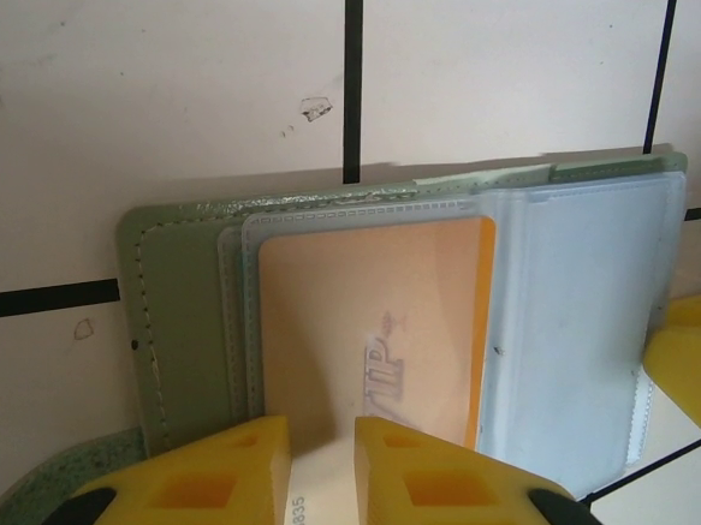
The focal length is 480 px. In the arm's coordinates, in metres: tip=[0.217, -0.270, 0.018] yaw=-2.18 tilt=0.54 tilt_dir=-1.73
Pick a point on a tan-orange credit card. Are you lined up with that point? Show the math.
Tan-orange credit card: pixel (376, 322)
Going straight down, the gripper lands at: (309, 425)
Offset right in the image ≈ 0.015 m
Offset up in the image ≈ 0.020 m
Image right, in the arm's axes = (cos(yaw), sin(yaw)) = (cos(-2.18), sin(-2.18)) = (-0.572, -0.820)
Image up, in the arm's axes = (-sin(yaw), cos(yaw)) = (0.820, -0.572)
Move = offset right × image right + offset up × image up = 0.015 × (-0.572, -0.820) + 0.020 × (0.820, -0.572) = (0.008, -0.024) m
Goal = tip + move = (0.217, -0.270) + (0.008, -0.024) = (0.225, -0.294) m
Length of the move = √(0.008² + (-0.024)²) = 0.025 m
Lined up (within 0.02 m)? 0.025 ≥ 0.02, so no
